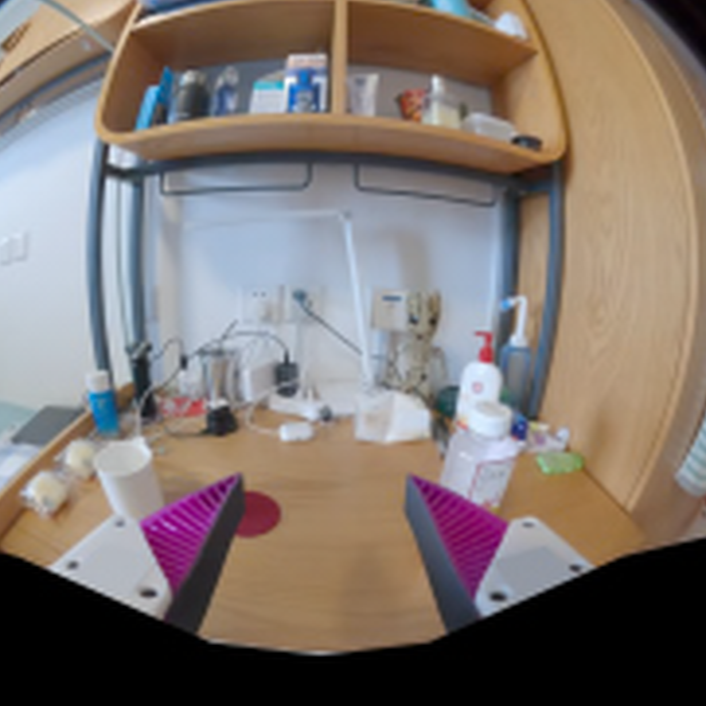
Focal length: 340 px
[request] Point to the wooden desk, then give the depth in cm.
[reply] <333, 497>, 43.2 centimetres
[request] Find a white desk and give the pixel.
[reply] can't see any white desk
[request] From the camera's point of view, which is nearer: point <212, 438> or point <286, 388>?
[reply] point <212, 438>
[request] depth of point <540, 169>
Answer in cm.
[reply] 52.2
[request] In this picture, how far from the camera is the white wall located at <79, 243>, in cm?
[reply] 61.8
